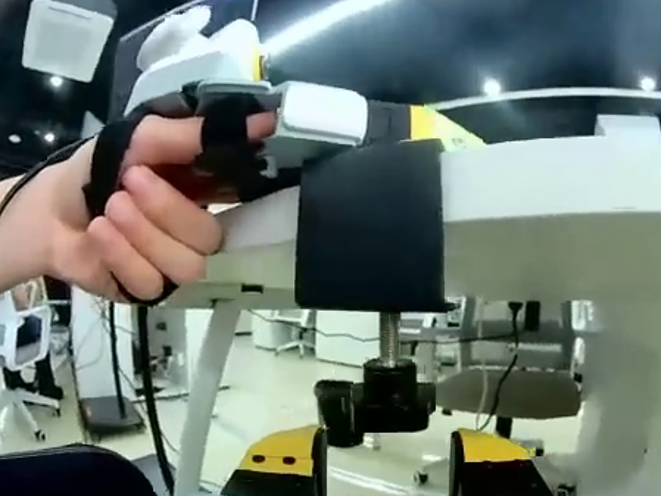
How far does the camera sit from the spot at pixel (557, 433)? Roughly is fine.
Answer:
1046 millimeters
Please tell me the depth of the spot at pixel (436, 202) as seen from the camera. Roughly is fine.
Answer:
86 millimeters
what is the distance from camera to the spot at pixel (253, 208) minus the distance to the spot at pixel (399, 203)
Roughly is fine.
Answer:
56 millimeters
camera to the spot at pixel (286, 206) distance pls
Roughly is fine.
Answer:
130 millimeters
Calculate the distance from the spot at pixel (561, 465) to the spot at pixel (436, 202). Roughly is fine.
Answer:
1393 millimeters
What is the Euclidean distance between the spot at pixel (286, 206) and the spot at pixel (399, 203)? Roughly is fine.
Answer:
56 millimeters
If I drew a straight line from the spot at pixel (557, 433) to the spot at pixel (239, 149), how long would it be? Roughly is fine.
Answer:
1765 millimeters
the depth at the spot at pixel (239, 149)? Roughly is fine.
Answer:
108 millimeters
